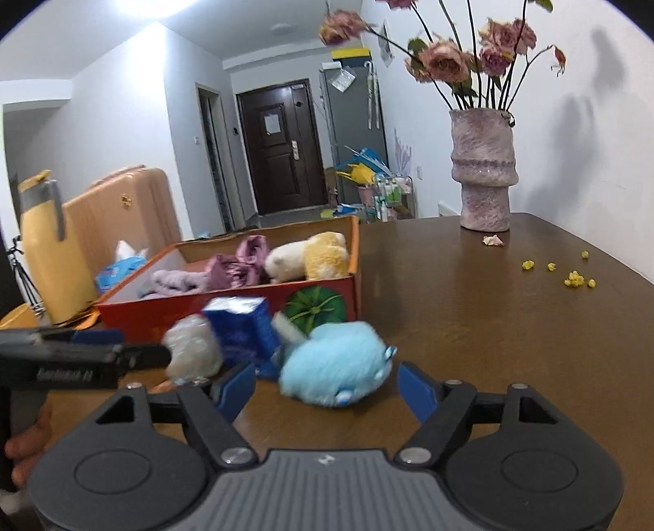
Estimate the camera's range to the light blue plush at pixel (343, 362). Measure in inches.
8.5in
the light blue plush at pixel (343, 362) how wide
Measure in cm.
8.0cm
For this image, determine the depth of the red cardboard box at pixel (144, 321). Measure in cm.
30.6cm
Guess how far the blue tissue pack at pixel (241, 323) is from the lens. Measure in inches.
9.0in
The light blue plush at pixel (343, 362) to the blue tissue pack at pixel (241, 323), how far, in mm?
84mm
